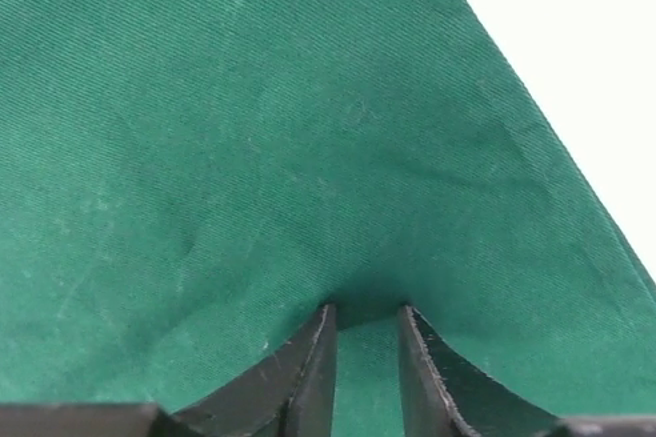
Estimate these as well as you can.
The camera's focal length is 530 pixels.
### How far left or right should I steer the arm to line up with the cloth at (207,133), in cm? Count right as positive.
-4

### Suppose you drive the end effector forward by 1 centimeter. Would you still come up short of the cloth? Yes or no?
yes

